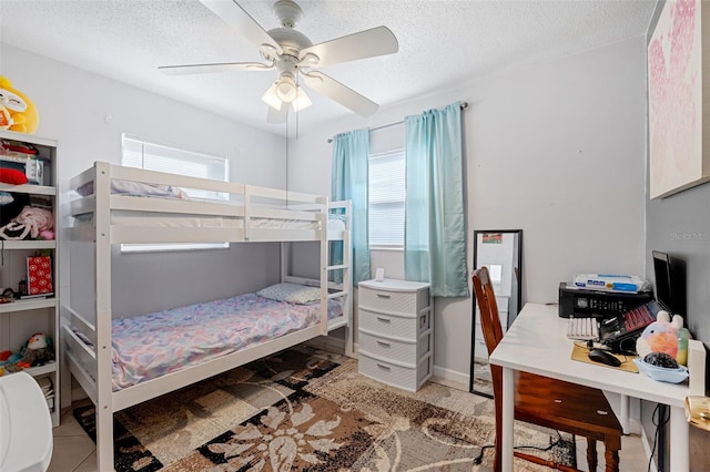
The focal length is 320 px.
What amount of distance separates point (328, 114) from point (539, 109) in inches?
75.3

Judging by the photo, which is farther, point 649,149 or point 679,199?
point 649,149

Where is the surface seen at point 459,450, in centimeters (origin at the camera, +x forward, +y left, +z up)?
(178, -59, -121)

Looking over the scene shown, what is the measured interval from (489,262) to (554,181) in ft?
2.40

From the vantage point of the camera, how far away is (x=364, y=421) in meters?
2.07

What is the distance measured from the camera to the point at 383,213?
3166mm

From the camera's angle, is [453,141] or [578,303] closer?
[578,303]

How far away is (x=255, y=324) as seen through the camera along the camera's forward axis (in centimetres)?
239

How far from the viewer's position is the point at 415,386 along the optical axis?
2492mm

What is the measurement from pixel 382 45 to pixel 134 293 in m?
2.65

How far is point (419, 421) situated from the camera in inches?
81.7

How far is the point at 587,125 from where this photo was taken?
6.97ft

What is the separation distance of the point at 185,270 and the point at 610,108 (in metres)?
3.57

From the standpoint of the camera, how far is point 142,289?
2.67 m

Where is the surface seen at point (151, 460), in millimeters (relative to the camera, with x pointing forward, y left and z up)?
(1707, 1102, -1216)

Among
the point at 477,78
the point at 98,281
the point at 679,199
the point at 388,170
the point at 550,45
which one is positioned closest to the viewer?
the point at 679,199

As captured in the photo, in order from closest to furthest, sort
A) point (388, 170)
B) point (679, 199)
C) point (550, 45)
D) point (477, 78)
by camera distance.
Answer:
point (679, 199) < point (550, 45) < point (477, 78) < point (388, 170)

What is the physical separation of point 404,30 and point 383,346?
2.32 metres

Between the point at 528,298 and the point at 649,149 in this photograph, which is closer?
the point at 649,149

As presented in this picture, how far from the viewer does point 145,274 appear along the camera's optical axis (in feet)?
8.84

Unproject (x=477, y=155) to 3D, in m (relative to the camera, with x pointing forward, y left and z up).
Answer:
(2.57, -1.00, 0.65)

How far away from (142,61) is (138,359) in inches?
79.4

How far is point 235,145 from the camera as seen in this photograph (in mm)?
3449
